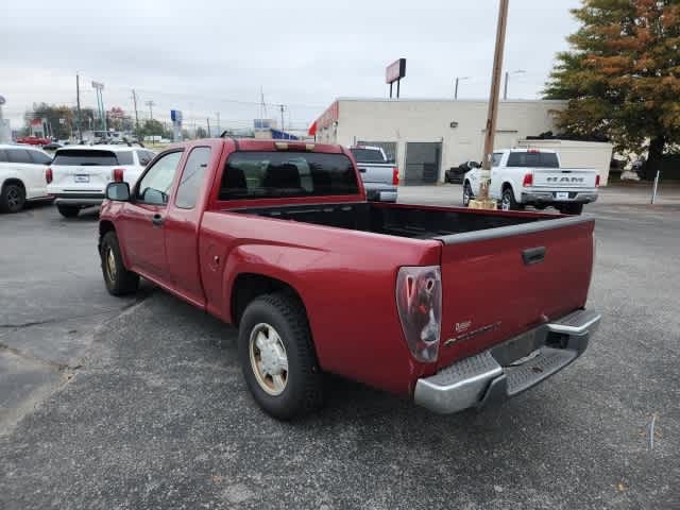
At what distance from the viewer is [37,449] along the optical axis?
2.57 meters

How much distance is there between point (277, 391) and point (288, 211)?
1.57 m

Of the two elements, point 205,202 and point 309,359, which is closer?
point 309,359

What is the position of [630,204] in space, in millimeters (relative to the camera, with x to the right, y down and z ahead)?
(10986, -1908, 17328)

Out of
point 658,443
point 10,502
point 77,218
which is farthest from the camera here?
point 77,218

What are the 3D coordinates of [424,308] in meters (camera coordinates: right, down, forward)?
(0.37, 0.23, 2.00)

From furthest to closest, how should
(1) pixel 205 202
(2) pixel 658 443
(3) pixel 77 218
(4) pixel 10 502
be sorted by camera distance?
(3) pixel 77 218 → (1) pixel 205 202 → (2) pixel 658 443 → (4) pixel 10 502

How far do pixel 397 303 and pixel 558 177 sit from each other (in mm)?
11204

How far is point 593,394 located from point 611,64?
2769cm

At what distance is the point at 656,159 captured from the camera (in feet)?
94.1

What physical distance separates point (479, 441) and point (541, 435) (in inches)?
15.7

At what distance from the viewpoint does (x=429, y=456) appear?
8.43 feet

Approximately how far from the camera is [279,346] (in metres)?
2.80

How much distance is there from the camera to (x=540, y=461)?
254cm

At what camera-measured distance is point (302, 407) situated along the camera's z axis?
2.69 metres

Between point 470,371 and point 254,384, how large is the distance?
1.47m

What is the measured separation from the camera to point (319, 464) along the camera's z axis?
2.48m

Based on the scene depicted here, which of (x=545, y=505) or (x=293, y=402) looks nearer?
(x=545, y=505)

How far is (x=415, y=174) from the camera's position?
96.5ft

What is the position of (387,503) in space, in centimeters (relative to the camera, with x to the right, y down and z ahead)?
(23, 120, 221)

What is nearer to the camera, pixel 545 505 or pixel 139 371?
pixel 545 505

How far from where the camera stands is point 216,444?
2.63 metres

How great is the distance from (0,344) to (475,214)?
13.9 ft
